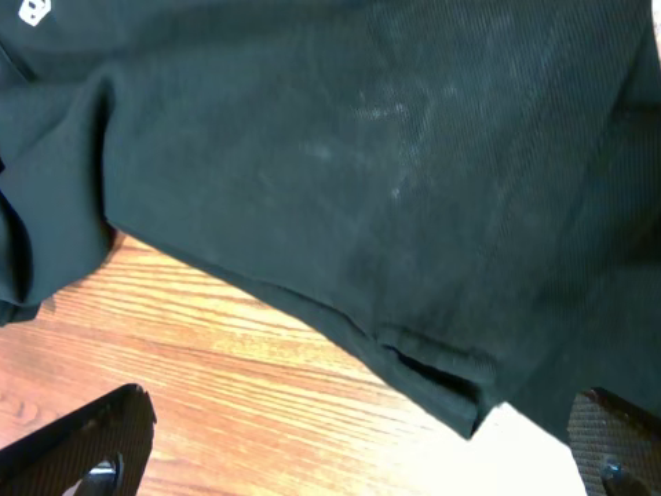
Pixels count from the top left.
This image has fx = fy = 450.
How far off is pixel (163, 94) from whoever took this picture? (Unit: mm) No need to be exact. 176mm
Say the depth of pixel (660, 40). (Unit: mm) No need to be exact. 110mm
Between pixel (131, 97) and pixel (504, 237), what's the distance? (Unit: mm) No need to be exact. 152mm
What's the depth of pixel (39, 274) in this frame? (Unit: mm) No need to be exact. 279mm
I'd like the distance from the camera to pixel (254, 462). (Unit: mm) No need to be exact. 265mm
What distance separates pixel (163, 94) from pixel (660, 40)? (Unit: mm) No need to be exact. 164mm
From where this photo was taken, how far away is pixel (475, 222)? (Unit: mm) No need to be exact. 135mm
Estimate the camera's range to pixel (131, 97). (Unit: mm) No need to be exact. 183mm
